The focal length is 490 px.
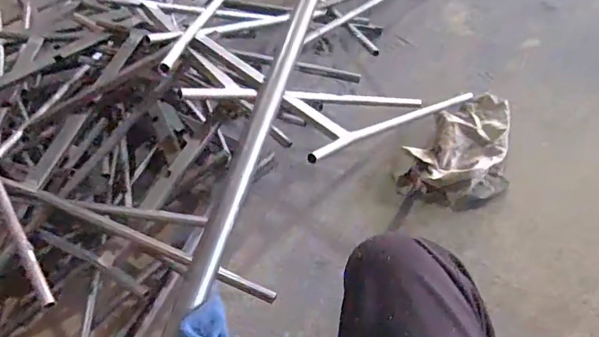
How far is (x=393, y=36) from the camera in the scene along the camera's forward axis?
4.365 ft

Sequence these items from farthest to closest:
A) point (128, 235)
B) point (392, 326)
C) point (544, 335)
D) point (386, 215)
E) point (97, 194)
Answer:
point (97, 194)
point (386, 215)
point (128, 235)
point (544, 335)
point (392, 326)

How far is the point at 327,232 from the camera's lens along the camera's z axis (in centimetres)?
100.3

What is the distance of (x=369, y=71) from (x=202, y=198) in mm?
559

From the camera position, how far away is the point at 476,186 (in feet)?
3.317

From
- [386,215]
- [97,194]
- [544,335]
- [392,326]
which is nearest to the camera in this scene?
[392,326]

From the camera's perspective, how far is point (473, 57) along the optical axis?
1.256 metres

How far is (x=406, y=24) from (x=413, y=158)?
0.466 metres

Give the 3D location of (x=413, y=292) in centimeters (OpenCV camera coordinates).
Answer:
(11.3, 12.1, 47.6)

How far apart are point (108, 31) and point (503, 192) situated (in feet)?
3.005

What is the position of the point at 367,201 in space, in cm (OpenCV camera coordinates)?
(14.5, 7.0, 103.5)

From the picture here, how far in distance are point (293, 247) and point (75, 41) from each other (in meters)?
0.651

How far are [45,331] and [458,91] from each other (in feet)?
3.475

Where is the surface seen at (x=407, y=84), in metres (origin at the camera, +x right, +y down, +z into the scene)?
(0.279, -0.214, 1.238)

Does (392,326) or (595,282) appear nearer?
(392,326)

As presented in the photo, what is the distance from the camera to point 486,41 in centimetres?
126.9

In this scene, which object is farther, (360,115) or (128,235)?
(360,115)

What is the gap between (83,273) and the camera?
3.464 feet

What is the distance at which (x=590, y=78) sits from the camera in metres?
1.339

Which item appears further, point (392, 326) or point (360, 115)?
point (360, 115)

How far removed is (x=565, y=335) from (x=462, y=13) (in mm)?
876

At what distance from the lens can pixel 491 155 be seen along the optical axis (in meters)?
1.044

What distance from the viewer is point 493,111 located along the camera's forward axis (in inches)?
44.35
